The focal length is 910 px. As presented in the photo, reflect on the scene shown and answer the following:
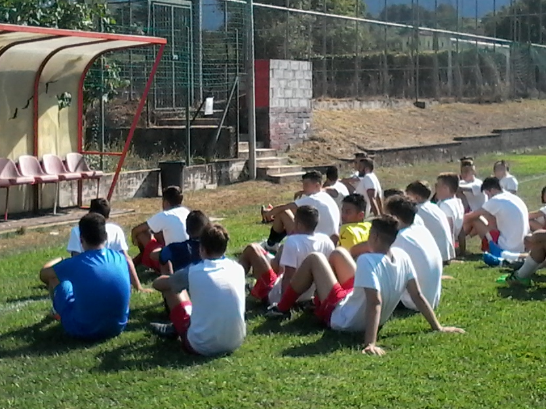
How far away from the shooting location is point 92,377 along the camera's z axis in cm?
609

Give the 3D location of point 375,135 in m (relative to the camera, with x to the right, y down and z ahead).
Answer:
(2.92, -1.97, 25.98)

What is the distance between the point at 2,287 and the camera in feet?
30.0

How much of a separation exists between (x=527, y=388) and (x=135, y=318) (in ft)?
10.8

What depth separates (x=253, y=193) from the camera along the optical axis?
17824mm

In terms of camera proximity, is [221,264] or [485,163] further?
[485,163]

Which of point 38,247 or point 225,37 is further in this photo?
point 225,37

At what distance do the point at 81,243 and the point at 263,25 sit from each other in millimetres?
19503

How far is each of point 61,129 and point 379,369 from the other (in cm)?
1078

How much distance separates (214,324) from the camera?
6.42m

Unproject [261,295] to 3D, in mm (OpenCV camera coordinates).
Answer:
(-101, 800, 8087)

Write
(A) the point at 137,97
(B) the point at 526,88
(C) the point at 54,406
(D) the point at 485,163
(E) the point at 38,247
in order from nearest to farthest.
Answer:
1. (C) the point at 54,406
2. (E) the point at 38,247
3. (A) the point at 137,97
4. (D) the point at 485,163
5. (B) the point at 526,88

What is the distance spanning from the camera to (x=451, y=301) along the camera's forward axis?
8.33 metres

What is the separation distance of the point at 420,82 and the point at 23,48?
872 inches

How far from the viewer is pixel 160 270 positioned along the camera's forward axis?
910 centimetres

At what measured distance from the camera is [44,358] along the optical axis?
258 inches

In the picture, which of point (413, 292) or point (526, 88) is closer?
point (413, 292)

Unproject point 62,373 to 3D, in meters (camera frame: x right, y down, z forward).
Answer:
(-1.44, 1.15, 6.21)

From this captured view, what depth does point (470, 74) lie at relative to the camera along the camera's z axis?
129ft

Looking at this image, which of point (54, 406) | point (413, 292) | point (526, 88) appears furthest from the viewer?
point (526, 88)

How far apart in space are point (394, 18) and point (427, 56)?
8.33 ft

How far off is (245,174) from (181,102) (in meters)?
2.18

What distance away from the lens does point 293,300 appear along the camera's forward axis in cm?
756
